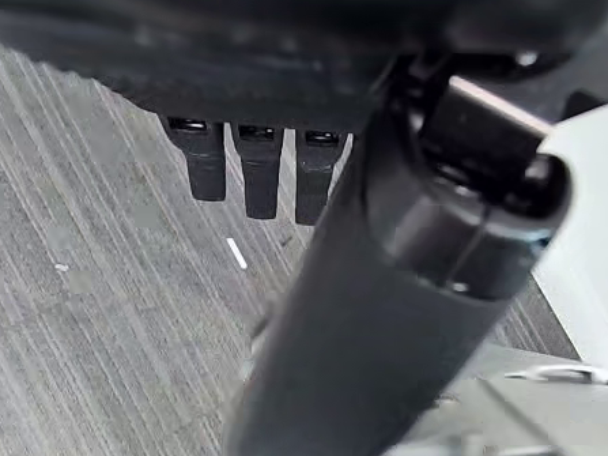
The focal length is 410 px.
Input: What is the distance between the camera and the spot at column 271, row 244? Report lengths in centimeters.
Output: The spot at column 271, row 244 sits about 64.8 cm away.
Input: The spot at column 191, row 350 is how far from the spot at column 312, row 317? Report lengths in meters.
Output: Around 0.591 m.
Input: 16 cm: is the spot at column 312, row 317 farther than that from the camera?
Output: no
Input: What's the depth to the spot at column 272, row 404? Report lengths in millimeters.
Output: The spot at column 272, row 404 sits about 76 mm away.
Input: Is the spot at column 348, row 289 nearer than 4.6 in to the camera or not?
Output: yes
